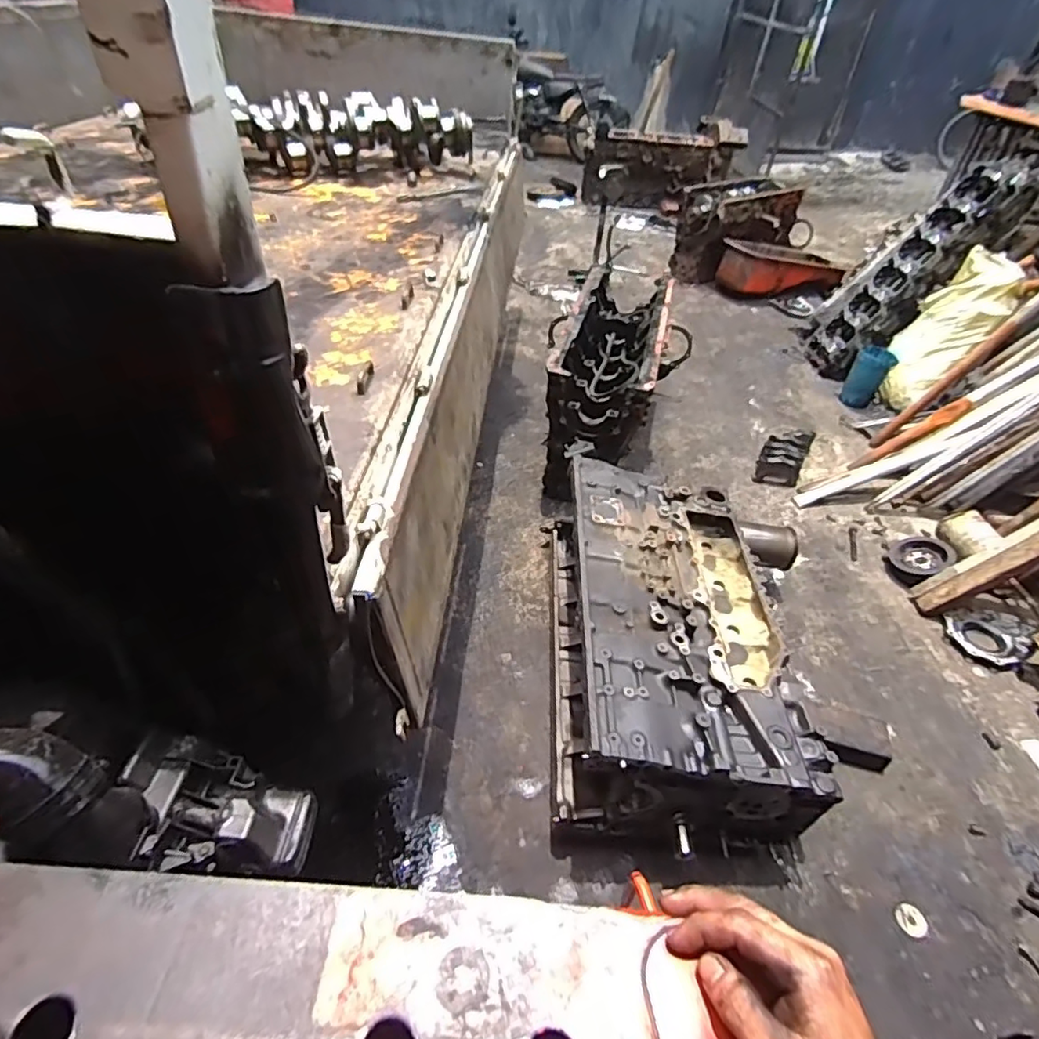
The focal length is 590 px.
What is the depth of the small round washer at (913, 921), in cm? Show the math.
Endpoints: (898, 904), (925, 938)
True span ≈ 9.3 cm
Span in the image = √((925 - 898)² + (938 - 904)²) = 43 px
Depth = focal length × true span / span in the image = 590 × 9.3 / 43 = 127.6 cm
